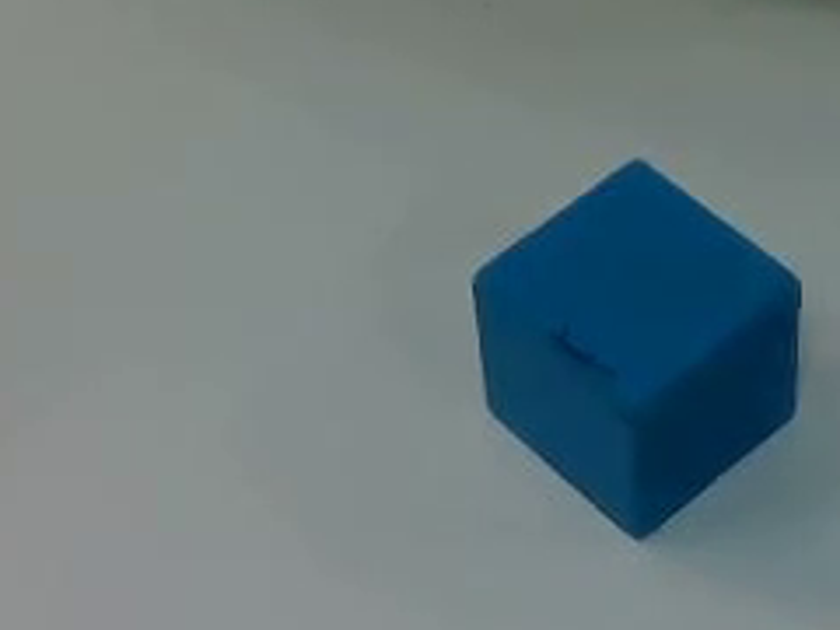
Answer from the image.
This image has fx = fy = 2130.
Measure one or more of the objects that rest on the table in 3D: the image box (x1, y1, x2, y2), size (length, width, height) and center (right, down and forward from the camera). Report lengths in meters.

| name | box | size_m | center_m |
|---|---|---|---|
| blue cube | [472, 161, 802, 539] | [0.052, 0.052, 0.048] | [0.047, 0.011, 0.455] |

